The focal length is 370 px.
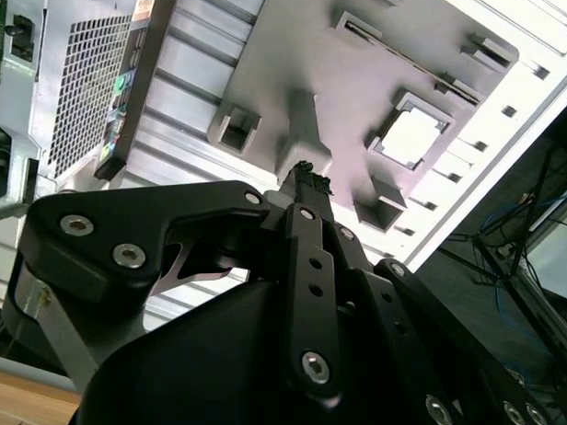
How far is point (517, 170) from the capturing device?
1.281 meters

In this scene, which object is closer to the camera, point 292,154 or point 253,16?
point 292,154

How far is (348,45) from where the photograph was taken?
12.50 inches

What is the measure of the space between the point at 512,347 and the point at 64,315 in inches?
84.19

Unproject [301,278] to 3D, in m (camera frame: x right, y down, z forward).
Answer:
(0.004, 0.015, 0.085)

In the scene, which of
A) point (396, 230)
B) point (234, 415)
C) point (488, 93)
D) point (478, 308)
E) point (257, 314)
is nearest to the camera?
point (234, 415)

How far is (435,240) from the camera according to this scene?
1.420 ft

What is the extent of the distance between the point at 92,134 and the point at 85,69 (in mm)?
74

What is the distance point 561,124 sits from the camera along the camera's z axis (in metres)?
1.158

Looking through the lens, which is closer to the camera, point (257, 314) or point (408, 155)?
point (257, 314)

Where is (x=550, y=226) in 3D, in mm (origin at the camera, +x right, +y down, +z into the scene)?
(906, 48, 1239)

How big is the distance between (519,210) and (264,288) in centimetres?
140.1

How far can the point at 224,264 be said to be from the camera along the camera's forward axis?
11.0cm

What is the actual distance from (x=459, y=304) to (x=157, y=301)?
1503 millimetres

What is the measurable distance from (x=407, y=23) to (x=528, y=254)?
4.251 feet

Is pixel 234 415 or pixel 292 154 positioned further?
pixel 292 154

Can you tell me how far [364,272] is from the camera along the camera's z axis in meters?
0.101

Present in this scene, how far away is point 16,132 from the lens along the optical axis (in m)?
0.193

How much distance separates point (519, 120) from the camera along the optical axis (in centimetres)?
35.5

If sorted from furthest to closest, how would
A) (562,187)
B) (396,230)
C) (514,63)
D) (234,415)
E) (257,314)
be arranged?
(562,187), (396,230), (514,63), (257,314), (234,415)

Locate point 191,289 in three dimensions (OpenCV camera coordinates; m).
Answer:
(-0.121, 0.101, 0.480)

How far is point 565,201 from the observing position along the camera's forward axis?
46.81 inches

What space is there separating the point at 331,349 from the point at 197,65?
0.323 m
